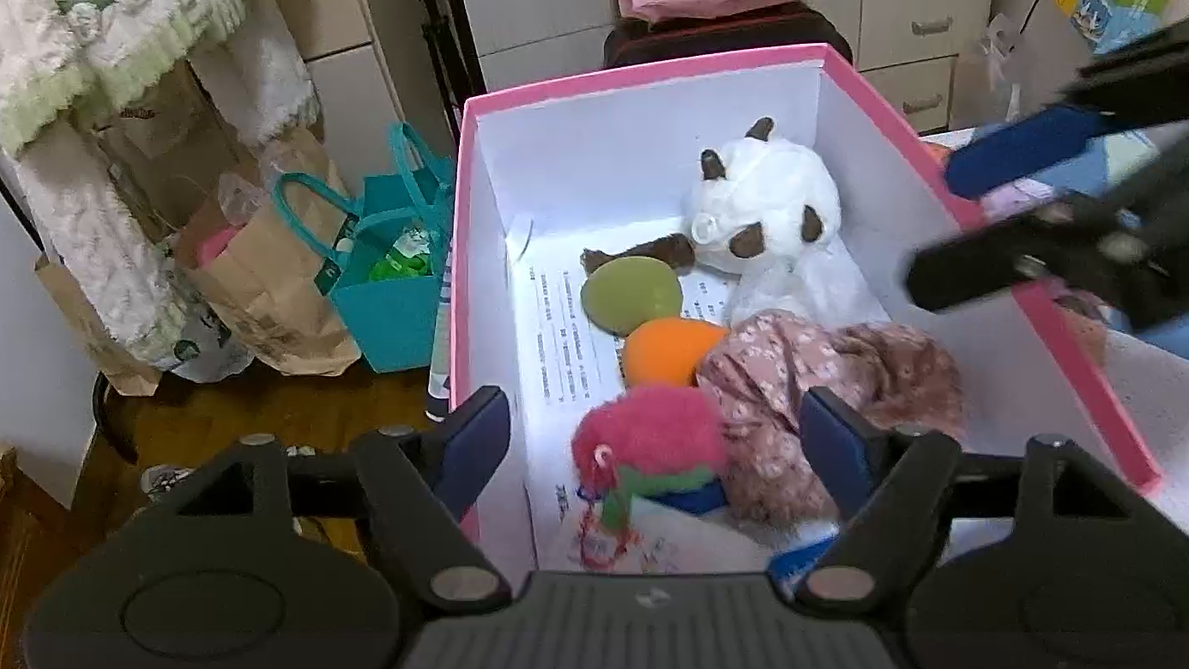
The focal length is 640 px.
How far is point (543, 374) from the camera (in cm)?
31.6
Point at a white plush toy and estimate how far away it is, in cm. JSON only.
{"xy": [766, 217], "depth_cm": 31.3}
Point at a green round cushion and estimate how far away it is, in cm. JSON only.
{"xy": [629, 296], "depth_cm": 31.6}
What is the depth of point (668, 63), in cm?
32.5
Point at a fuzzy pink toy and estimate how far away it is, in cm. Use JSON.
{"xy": [650, 436], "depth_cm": 21.5}
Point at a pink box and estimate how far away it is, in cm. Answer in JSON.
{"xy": [1062, 337], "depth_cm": 18.3}
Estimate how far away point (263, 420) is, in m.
1.063
